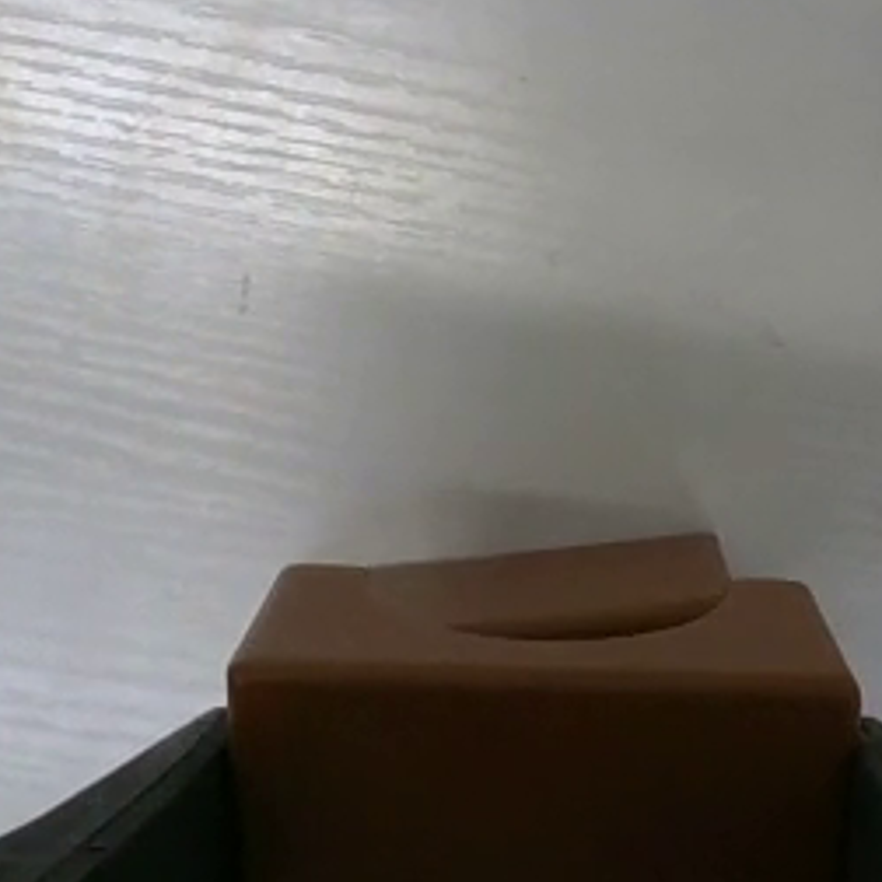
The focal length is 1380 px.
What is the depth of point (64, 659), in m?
0.196
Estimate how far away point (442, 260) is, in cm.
17.9
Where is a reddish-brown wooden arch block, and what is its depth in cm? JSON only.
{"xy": [582, 740], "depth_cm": 12.9}
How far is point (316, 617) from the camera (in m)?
0.145
